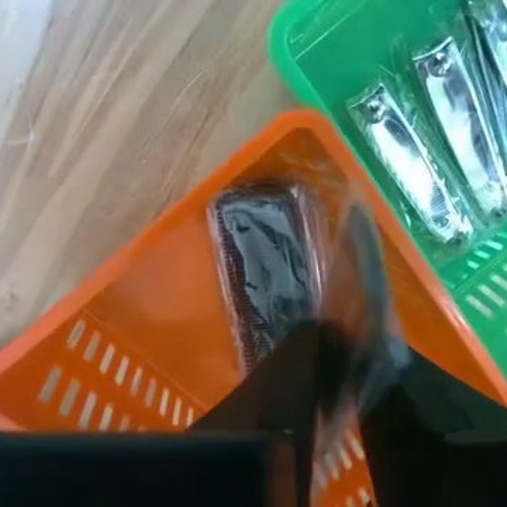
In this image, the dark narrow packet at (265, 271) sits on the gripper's left.
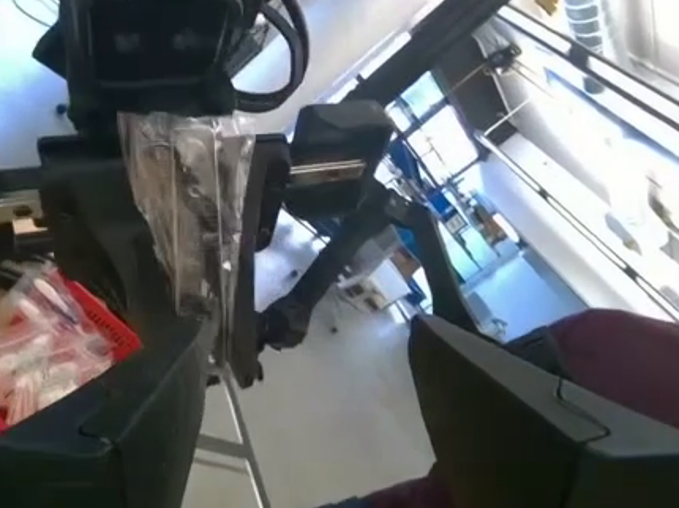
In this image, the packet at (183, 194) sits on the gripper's left.
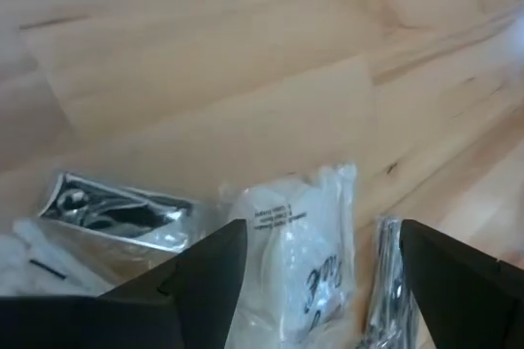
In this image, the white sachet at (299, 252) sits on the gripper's left.
